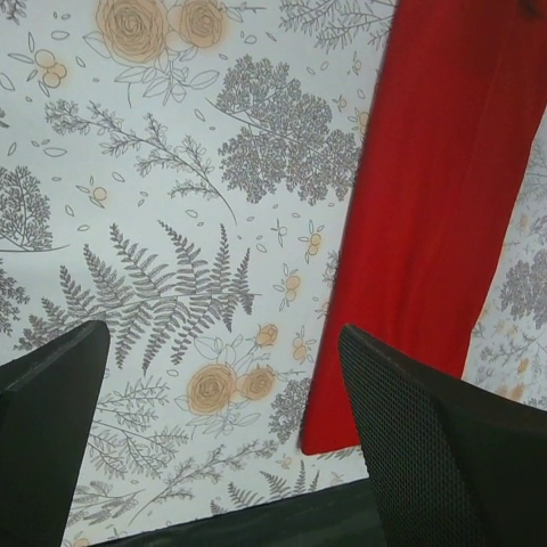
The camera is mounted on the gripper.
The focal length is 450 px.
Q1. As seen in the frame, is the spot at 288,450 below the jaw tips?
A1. Yes.

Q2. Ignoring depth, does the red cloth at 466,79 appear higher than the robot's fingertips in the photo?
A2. Yes.

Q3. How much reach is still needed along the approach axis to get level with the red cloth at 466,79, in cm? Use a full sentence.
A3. Measured along the approach axis, the fingertips are short of the red cloth at 466,79 by 27.0 cm.

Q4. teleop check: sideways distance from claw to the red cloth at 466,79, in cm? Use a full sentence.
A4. To be in line with the red cloth at 466,79, the fingertips should slide 19.6 cm to the right.

